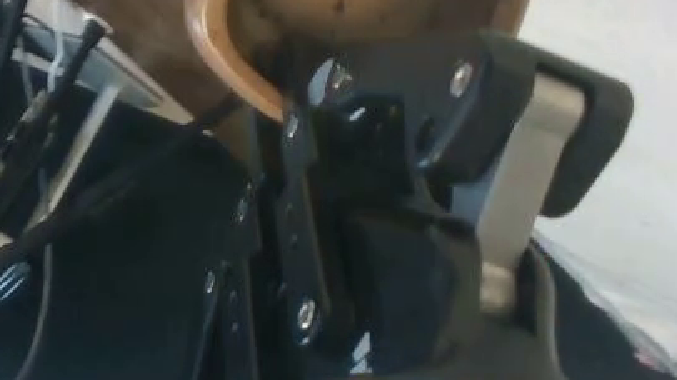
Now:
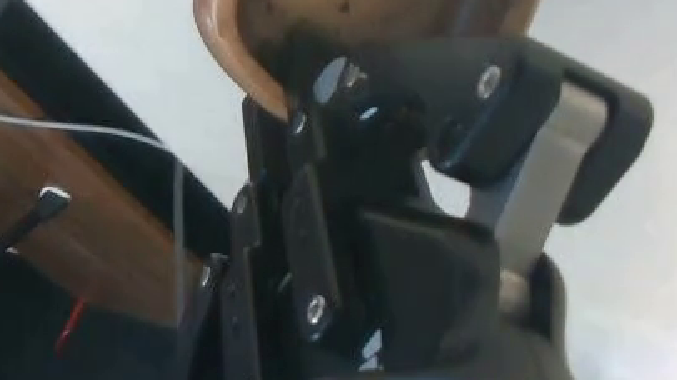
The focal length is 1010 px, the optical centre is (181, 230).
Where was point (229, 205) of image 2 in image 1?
hidden
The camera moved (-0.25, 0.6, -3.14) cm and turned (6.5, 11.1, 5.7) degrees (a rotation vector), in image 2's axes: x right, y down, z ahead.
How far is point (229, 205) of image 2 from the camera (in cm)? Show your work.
Match in image 1: hidden, so can't triangulate
Depth by eye ≈ 74.4 cm
